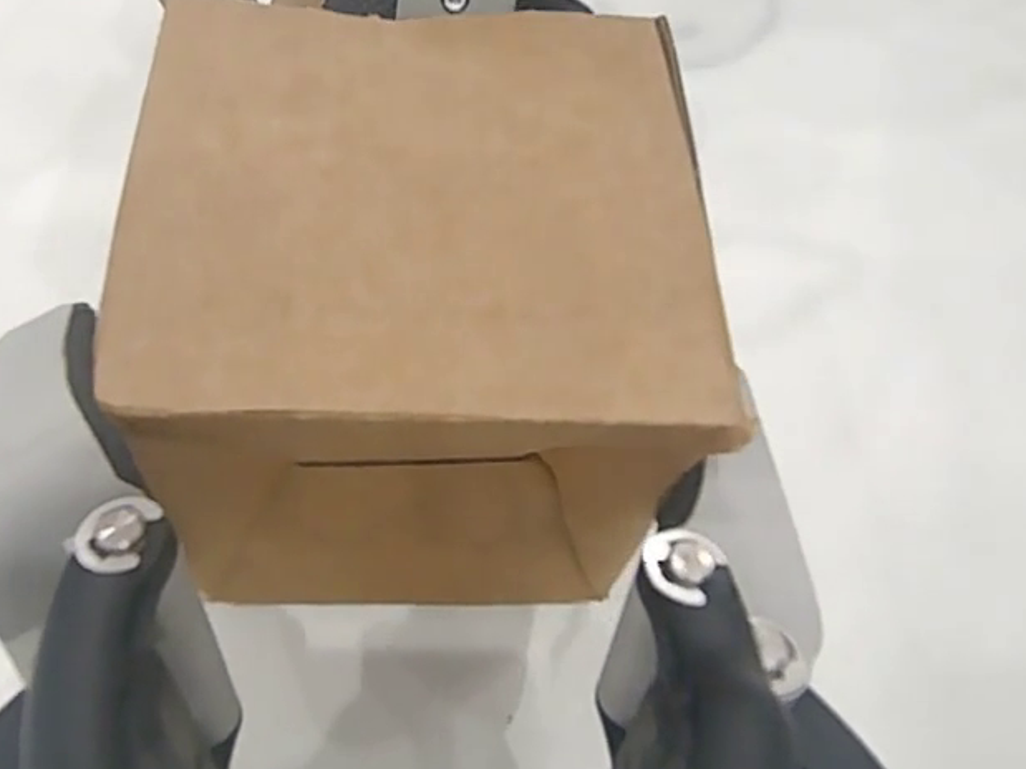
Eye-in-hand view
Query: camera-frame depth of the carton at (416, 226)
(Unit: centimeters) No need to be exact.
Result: Looks like 10 cm.
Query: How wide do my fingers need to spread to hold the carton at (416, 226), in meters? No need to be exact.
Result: About 0.08 m across.
